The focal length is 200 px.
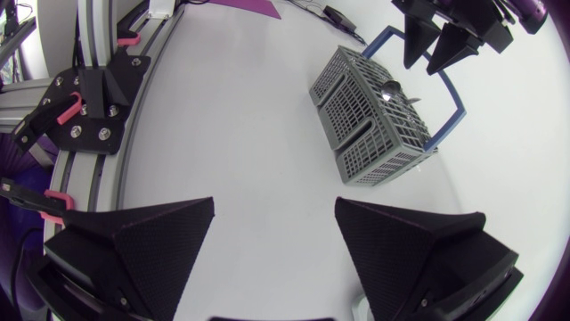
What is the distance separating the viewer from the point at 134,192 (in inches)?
6.86

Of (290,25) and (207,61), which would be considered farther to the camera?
(290,25)

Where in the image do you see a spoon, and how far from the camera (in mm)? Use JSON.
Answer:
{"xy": [390, 88], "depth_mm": 254}

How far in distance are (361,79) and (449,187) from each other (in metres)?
0.587

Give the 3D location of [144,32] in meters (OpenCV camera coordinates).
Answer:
(-0.231, -0.206, 0.254)

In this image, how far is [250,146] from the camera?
26.9 cm

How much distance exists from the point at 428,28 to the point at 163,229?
0.807 feet

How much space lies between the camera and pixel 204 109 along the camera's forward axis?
0.888ft

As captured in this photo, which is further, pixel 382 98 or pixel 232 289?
pixel 382 98

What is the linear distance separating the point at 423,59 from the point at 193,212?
98.0 centimetres

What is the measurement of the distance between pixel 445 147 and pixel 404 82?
0.355m

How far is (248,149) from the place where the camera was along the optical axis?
0.870 feet

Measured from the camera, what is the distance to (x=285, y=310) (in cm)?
16.8

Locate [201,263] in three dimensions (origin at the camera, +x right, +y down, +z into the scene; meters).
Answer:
(-0.074, 0.111, 0.167)

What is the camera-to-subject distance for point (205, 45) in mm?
359

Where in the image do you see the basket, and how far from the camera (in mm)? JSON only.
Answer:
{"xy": [374, 116], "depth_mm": 237}

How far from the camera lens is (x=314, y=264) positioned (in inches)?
8.36

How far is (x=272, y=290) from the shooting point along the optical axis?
0.584 feet

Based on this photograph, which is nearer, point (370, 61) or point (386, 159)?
point (386, 159)
